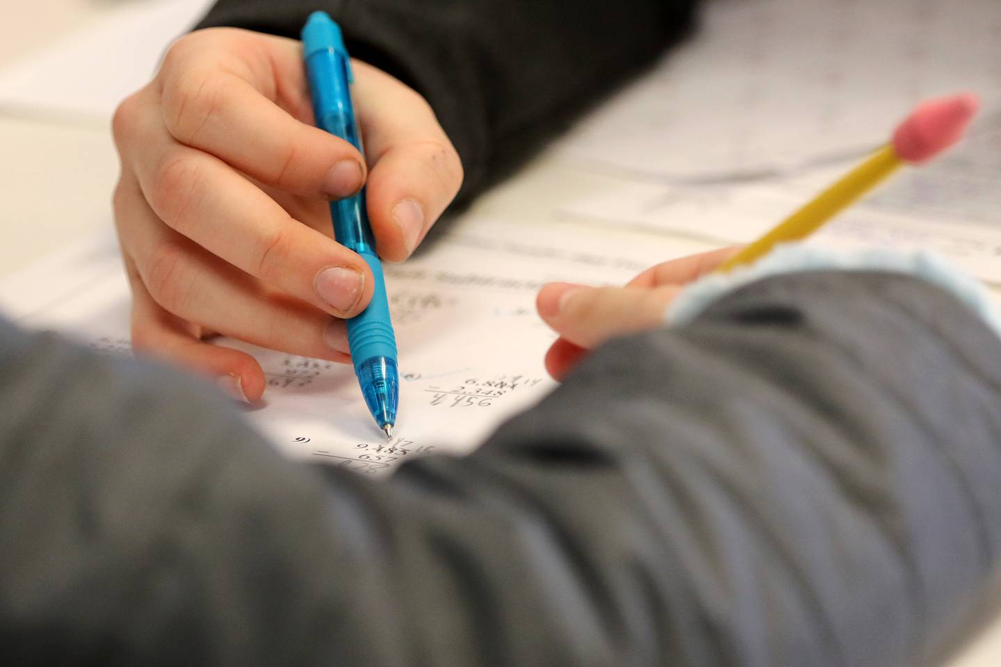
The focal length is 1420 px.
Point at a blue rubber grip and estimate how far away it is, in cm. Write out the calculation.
Position in the image: (372, 322)
Edges: (356, 371), (377, 257)
Apparent size = √((377 − 356)² + (371 − 257)²) = 116 px
Real size ≈ 3.5 cm
Depth = focal length × real size / apparent size = 1420 × 3.5 / 116 = 42.8 cm
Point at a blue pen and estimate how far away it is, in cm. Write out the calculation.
Position in the image: (354, 219)
Edges: (318, 12), (389, 435)
Apparent size = √((389 − 318)² + (435 − 12)²) = 429 px
Real size ≈ 13.8 cm
Depth = focal length × real size / apparent size = 1420 × 13.8 / 429 = 45.7 cm
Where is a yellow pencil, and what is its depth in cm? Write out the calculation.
Position in the image: (872, 172)
Edges: (718, 270), (976, 98)
Apparent size = √((976 − 718)² + (270 − 98)²) = 310 px
Real size ≈ 7.1 cm
Depth = focal length × real size / apparent size = 1420 × 7.1 / 310 = 32.5 cm
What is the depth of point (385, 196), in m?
0.45
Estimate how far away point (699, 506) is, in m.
0.28
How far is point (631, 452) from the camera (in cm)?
28.9
